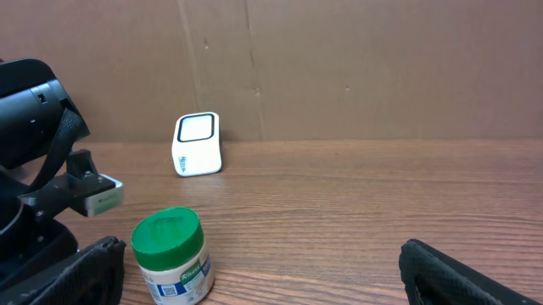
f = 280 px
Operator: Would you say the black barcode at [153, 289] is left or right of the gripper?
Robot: left
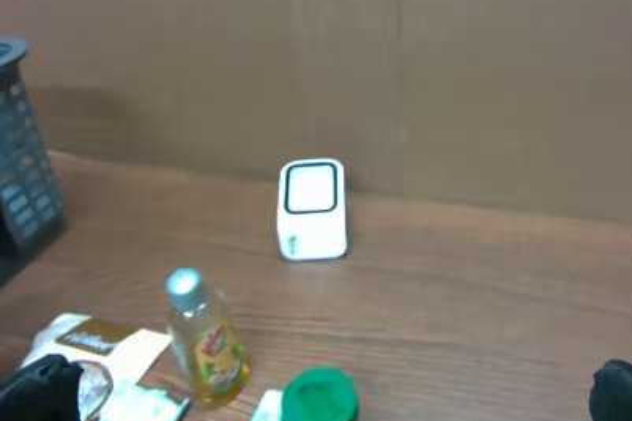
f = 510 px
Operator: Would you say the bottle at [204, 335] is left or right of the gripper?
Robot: left
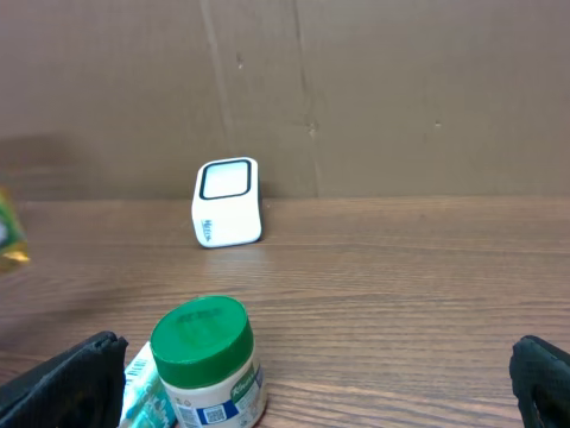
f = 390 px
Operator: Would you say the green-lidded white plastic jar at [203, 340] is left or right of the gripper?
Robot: left
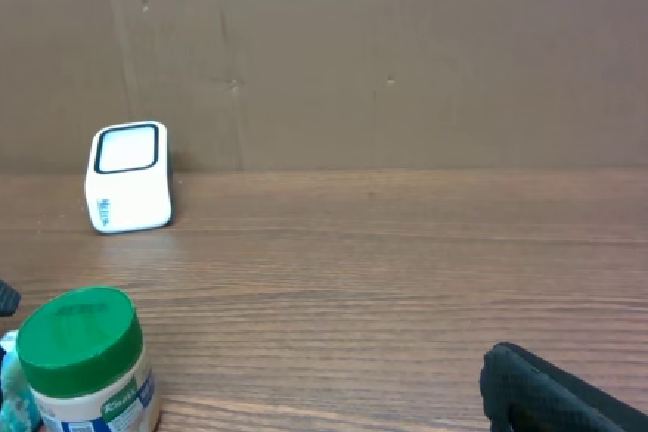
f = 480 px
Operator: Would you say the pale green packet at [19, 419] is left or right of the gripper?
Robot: left
